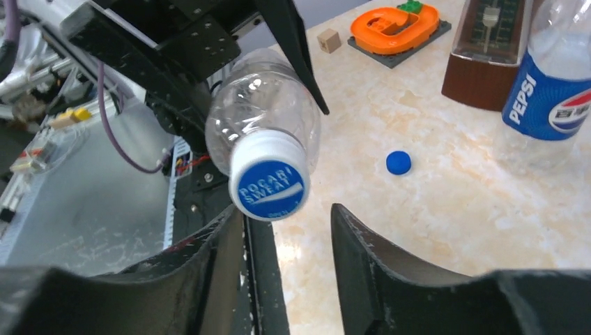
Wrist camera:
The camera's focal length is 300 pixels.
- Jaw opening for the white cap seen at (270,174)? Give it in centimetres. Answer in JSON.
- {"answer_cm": 2.7}
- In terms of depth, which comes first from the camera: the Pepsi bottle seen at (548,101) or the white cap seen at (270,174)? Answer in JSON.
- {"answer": "white cap"}
